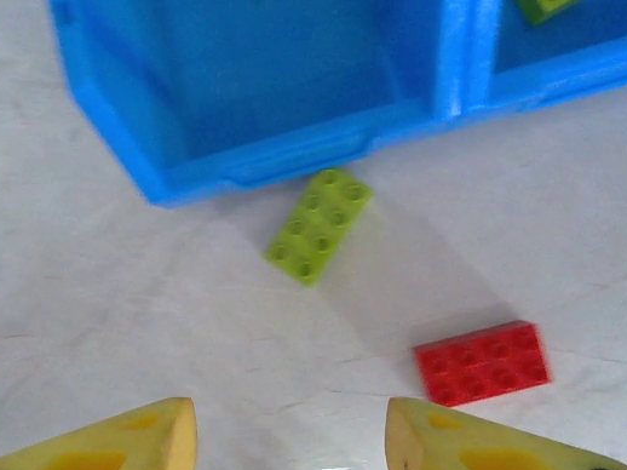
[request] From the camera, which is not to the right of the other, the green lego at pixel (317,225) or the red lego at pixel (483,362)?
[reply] The green lego.
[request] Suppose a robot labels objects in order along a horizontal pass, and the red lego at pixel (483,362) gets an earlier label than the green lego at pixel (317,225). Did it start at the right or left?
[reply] Right.
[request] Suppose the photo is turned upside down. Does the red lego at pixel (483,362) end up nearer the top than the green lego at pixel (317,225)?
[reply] Yes.
